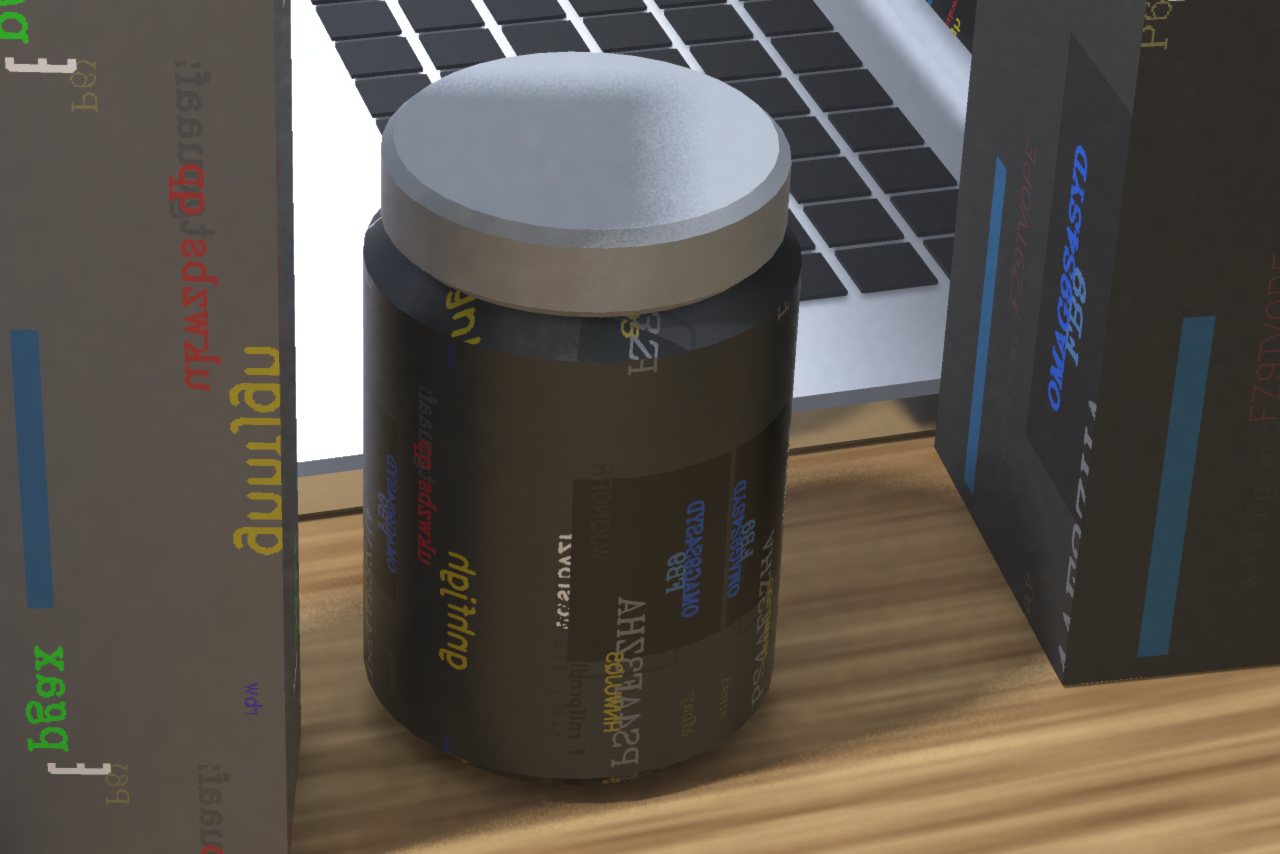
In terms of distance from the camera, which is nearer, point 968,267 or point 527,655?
point 527,655

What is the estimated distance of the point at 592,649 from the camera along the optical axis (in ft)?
1.88

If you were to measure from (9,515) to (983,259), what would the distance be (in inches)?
7.72

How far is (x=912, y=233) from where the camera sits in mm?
733

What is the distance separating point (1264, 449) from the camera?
23.78 inches

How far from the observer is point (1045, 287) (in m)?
0.61

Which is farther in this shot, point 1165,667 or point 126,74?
point 1165,667

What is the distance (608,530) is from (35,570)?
0.289 ft

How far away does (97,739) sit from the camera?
554 millimetres

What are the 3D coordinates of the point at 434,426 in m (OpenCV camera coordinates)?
(-0.032, 0.000, 0.559)

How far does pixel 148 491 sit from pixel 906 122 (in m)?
0.28

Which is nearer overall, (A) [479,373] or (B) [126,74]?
(B) [126,74]

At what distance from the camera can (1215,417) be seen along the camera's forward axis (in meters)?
0.60

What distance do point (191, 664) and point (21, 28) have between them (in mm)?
108

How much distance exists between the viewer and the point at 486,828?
0.58 m

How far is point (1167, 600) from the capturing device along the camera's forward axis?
61.7 cm

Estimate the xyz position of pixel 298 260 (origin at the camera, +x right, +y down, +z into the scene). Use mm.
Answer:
(-68, -33, 714)

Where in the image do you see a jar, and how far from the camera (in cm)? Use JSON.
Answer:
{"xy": [576, 414], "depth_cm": 54.9}
